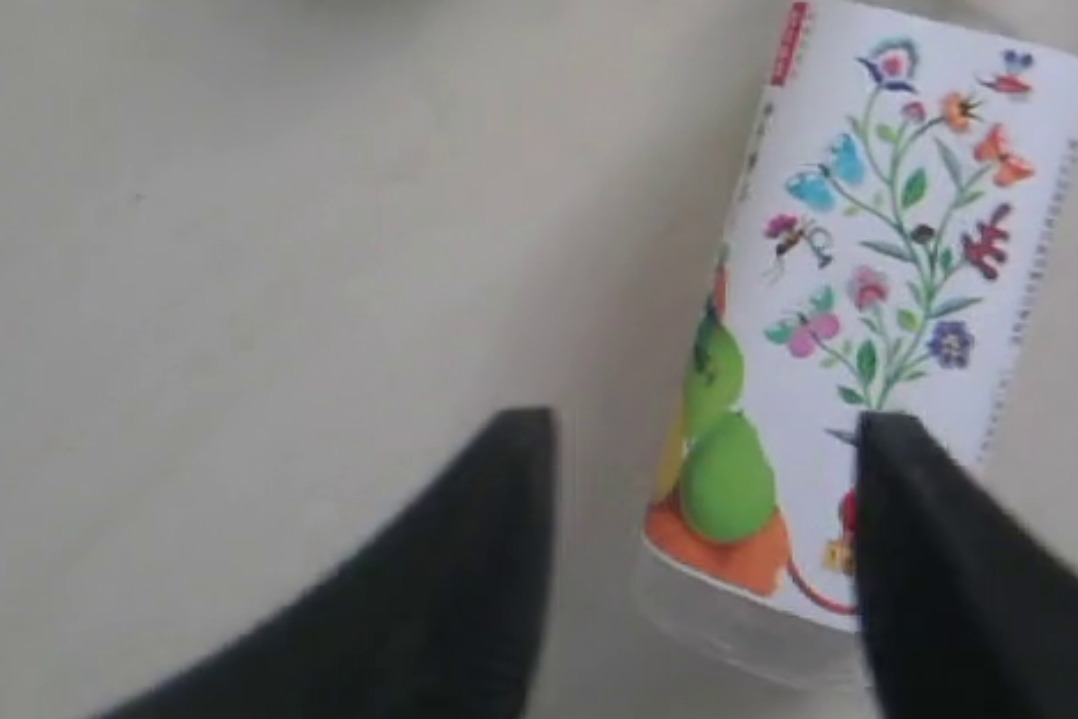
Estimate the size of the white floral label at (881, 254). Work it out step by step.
Real span: about 10.9 cm
Edge pixels: (773, 605), (952, 26)
Span in the image = sqrt((952 - 773)^2 + (605 - 26)^2) = 606 px
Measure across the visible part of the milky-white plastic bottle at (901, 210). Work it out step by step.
Real span: about 5.7 cm
Edge pixels: (747, 164), (1045, 254)
Span in the image = sqrt((1045 - 747)^2 + (254 - 164)^2) = 311 px
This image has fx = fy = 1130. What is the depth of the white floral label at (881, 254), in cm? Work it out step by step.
Depth = focal length * real span / span in the image = 1130 * 10.9 / 606 = 20.3 cm
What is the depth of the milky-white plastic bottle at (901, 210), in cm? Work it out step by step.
Depth = focal length * real span / span in the image = 1130 * 5.7 / 311 = 20.7 cm
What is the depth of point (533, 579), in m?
0.11
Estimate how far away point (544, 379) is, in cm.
28.3
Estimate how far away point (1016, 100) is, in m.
0.20
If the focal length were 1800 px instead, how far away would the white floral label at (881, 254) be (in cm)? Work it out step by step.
Depth = focal length * real span / span in the image = 1800 * 10.9 / 606 = 32.4 cm
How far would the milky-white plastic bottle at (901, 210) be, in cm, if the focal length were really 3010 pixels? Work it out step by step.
Depth = focal length * real span / span in the image = 3010 * 5.7 / 311 = 55.2 cm
